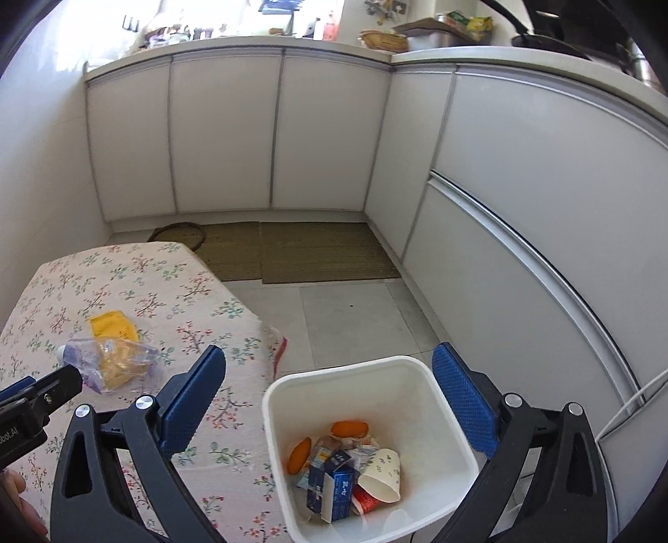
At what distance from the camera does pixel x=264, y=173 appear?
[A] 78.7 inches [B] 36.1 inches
B
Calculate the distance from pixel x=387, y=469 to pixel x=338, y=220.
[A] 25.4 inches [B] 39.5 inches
B
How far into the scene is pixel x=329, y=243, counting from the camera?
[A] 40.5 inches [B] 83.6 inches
A
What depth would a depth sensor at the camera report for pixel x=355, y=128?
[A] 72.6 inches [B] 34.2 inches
B
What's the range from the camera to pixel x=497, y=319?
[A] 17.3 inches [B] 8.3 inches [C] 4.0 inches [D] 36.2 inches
A
